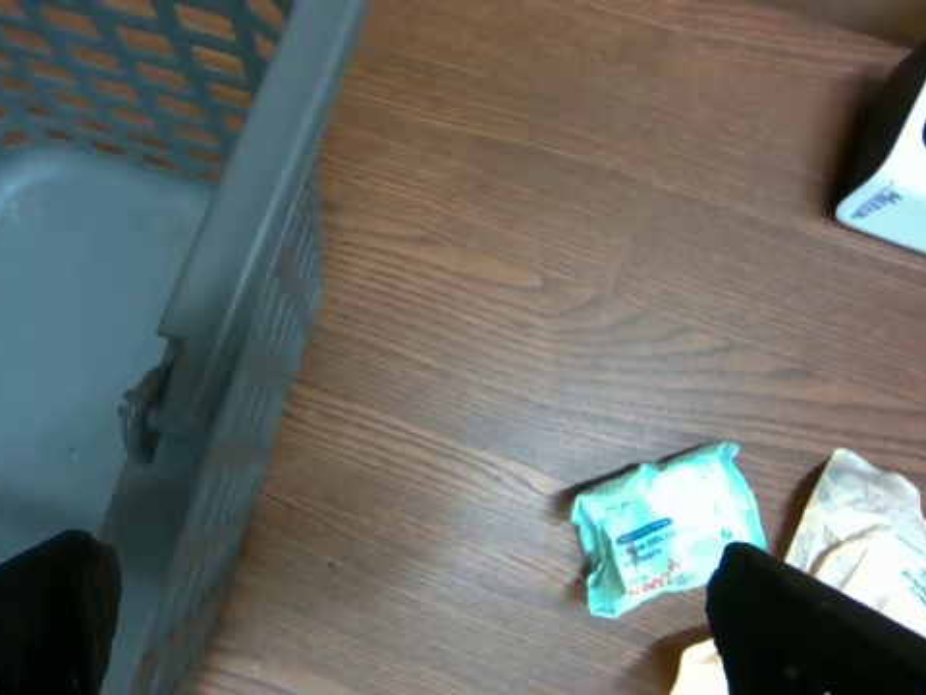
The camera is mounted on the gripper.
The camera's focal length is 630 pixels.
Operator: Given the packet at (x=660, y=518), is the grey basket at (x=54, y=224) left or right of it in the image?
Robot: Left
Operator: To land on the grey basket at (x=54, y=224), should the packet move up or down on screen?
Robot: Up
Operator: Is the packet too broad to fit between fingers with a 200 millimeters opening? (yes/no)
Robot: No
